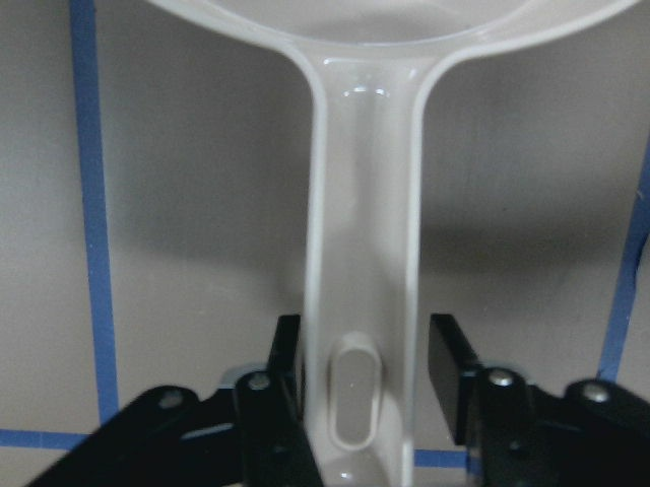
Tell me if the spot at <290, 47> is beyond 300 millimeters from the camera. no
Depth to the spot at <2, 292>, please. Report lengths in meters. roughly 0.213 meters
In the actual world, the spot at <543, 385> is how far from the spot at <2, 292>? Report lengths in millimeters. roughly 253 millimeters
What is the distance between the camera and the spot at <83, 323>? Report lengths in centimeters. roughly 21.5 centimeters
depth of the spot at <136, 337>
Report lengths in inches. roughly 8.5 inches
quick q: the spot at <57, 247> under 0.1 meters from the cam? no
